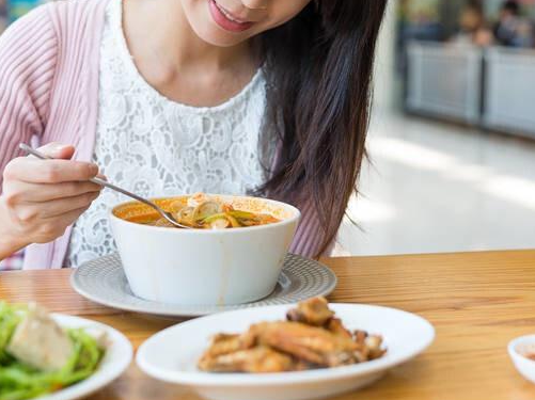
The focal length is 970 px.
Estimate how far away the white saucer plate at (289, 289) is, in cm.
102.1
